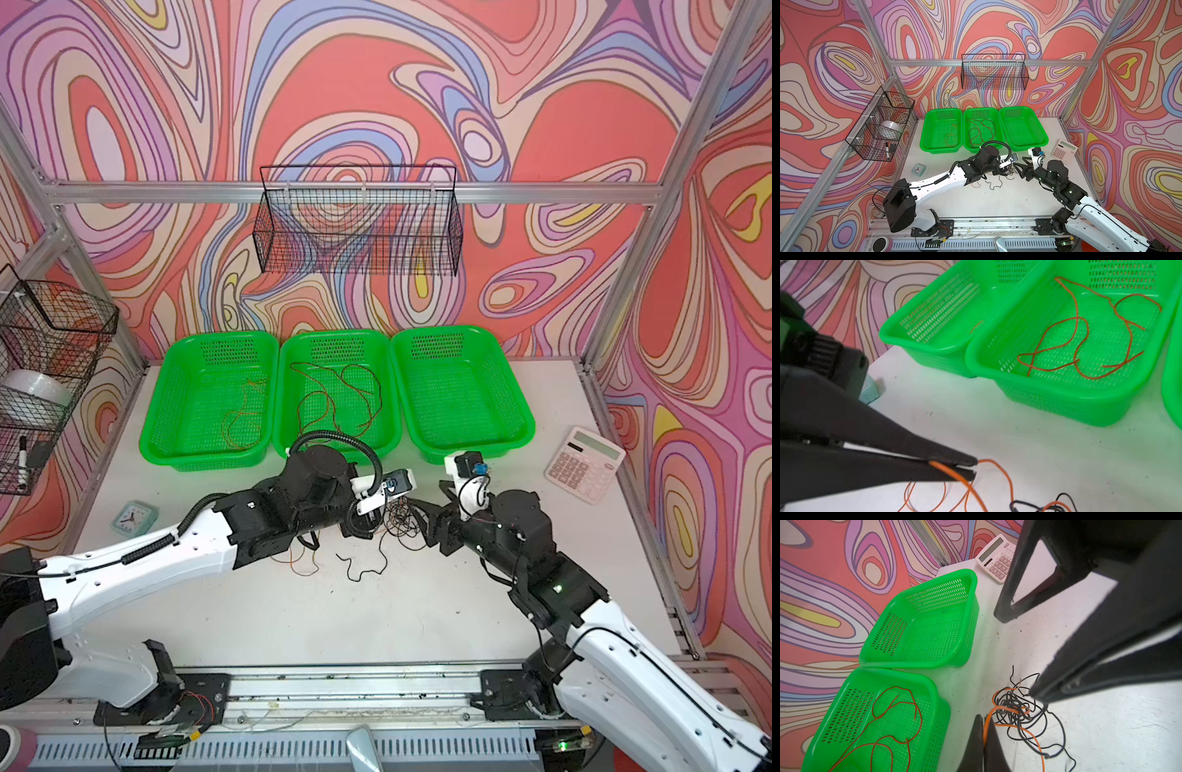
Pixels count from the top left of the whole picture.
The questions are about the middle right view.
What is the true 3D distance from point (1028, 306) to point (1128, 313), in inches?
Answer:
7.4 inches
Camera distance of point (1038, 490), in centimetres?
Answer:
32.8 centimetres
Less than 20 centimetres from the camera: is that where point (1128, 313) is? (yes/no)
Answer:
No
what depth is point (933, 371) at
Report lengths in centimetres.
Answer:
60.4 centimetres
